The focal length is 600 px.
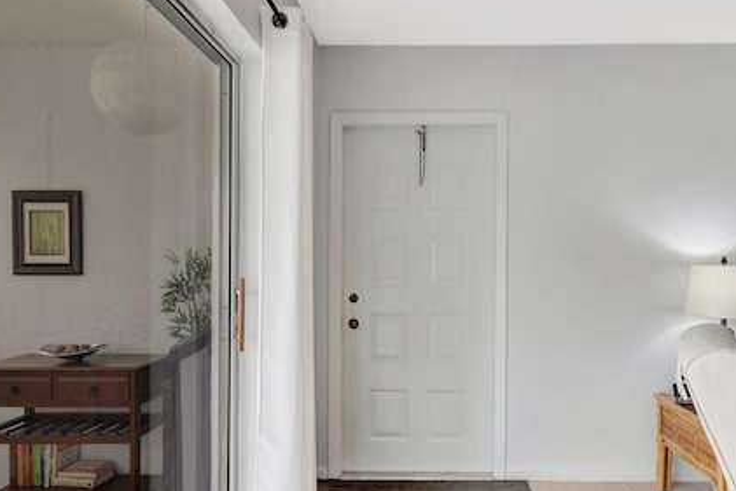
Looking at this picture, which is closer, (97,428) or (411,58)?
(97,428)

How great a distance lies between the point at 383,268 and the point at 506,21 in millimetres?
1459

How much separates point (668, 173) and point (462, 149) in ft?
3.82

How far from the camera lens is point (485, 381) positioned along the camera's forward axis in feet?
11.0

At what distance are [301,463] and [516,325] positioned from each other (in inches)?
60.9

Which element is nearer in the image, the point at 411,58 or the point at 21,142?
the point at 21,142

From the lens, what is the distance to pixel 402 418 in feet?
11.2

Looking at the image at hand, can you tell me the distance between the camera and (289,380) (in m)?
2.18

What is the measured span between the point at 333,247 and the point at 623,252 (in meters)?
1.63

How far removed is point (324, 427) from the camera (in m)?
3.38

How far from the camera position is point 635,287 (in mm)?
3219

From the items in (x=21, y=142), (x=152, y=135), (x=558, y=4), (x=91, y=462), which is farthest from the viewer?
(x=558, y=4)

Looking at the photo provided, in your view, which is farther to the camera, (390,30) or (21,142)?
(390,30)

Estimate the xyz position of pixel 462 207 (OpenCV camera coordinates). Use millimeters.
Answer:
(549, -219, 3394)

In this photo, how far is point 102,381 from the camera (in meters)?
1.43

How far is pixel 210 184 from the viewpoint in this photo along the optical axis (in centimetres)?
220

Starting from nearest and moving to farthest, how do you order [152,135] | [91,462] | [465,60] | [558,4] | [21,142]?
1. [21,142]
2. [91,462]
3. [152,135]
4. [558,4]
5. [465,60]

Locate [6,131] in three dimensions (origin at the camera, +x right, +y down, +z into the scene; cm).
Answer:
(-62, -20, 111)

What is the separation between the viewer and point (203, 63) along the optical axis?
216cm

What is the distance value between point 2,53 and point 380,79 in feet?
8.18

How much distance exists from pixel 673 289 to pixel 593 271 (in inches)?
18.1

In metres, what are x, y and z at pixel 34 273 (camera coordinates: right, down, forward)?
(-0.62, 0.05, 1.18)

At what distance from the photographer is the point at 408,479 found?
330cm
